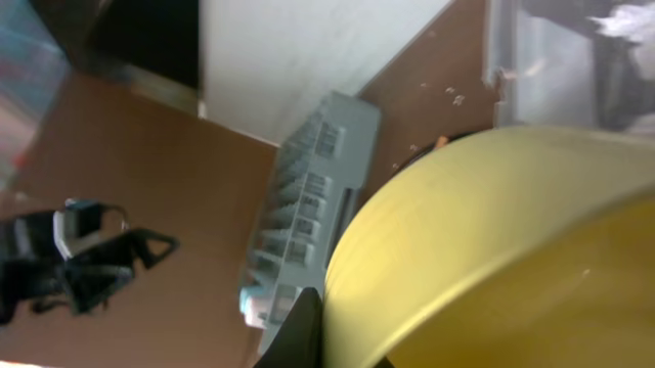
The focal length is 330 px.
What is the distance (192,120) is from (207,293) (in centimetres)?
57.3

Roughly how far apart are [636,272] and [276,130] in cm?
106.6

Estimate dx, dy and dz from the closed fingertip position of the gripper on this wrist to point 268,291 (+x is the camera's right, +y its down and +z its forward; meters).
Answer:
(-0.125, 0.208, 0.647)

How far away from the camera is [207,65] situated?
0.84 m

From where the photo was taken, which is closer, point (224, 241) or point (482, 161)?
point (482, 161)

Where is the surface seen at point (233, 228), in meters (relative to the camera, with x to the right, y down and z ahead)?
(-0.301, 0.150, 1.100)

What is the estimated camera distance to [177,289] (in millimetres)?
1017

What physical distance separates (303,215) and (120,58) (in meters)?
0.93

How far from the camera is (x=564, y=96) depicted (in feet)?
0.66

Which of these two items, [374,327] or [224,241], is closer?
[374,327]

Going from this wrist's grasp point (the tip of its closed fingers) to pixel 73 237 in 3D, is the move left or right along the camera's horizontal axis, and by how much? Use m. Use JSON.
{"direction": "left", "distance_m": 0.328}

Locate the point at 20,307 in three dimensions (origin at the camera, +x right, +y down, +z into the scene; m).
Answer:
(-0.418, 0.171, 0.453)

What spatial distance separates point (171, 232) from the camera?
1.03 meters

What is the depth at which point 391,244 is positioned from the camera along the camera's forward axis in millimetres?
75

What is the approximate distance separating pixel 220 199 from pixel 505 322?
1.06m

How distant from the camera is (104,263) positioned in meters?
0.45

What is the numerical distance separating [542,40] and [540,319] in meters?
0.17

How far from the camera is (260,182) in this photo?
1.15m

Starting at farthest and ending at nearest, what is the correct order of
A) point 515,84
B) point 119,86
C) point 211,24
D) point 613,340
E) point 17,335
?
point 119,86 → point 17,335 → point 211,24 → point 515,84 → point 613,340

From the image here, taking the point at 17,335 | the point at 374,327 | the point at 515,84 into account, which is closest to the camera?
the point at 374,327

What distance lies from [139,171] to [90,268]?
702 millimetres

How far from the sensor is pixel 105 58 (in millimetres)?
1066

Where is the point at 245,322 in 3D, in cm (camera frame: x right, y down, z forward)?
(-25.8, 45.3, 107.5)

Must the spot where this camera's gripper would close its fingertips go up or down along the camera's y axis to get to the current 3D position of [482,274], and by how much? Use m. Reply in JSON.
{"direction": "up", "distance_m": 0.020}

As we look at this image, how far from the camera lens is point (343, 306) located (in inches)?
3.01

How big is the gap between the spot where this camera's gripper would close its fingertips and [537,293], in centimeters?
8.1

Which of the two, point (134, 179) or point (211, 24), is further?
point (134, 179)
